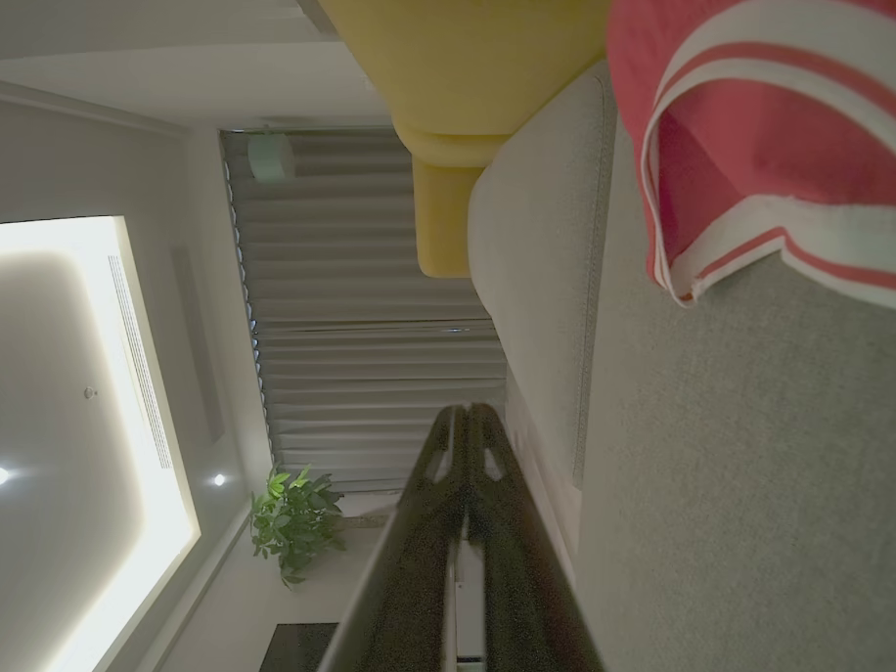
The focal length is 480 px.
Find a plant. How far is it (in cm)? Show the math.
Location: (293, 510)
Edge pixels: (255, 550), (333, 491)
Size in pixels = sqrt((333 - 255)^2 + (550 - 491)^2) = 98 px
Real size ≈ 68.1 cm
Depth = focal length * real size / size in pixels = 480 * 68.1 / 98 = 333.6 cm
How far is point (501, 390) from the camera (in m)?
3.995
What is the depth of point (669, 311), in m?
0.254
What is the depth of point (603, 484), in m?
0.368
